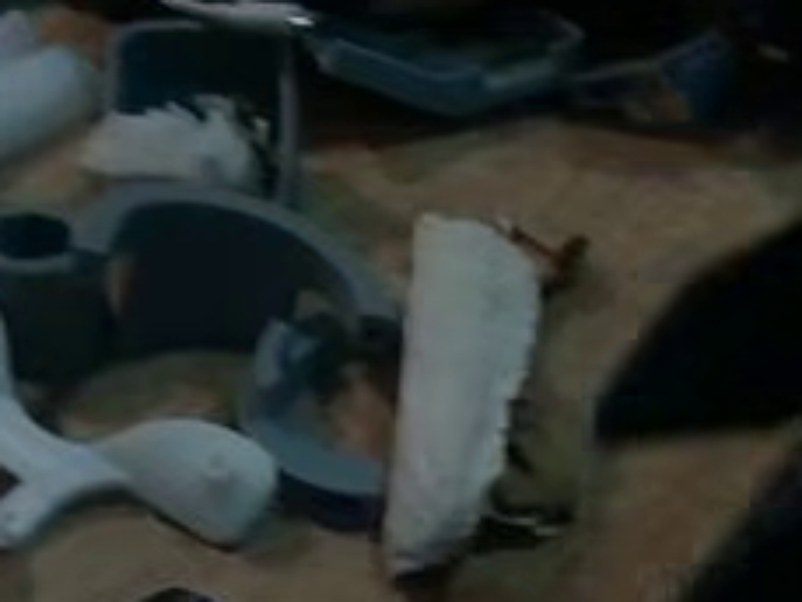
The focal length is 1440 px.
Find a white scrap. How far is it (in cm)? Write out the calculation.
Location: (474, 292)
Opposite edges: (401, 395), (509, 406)
Apparent span = sqrt((509 - 401)**2 + (406 - 395)**2) = 109 px
Actual span ~ 2.2 cm
Depth = focal length * actual span / apparent span = 1440 * 2.2 / 109 = 29.1 cm
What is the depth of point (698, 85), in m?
0.405
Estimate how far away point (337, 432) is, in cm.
29.6
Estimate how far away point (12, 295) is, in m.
0.307
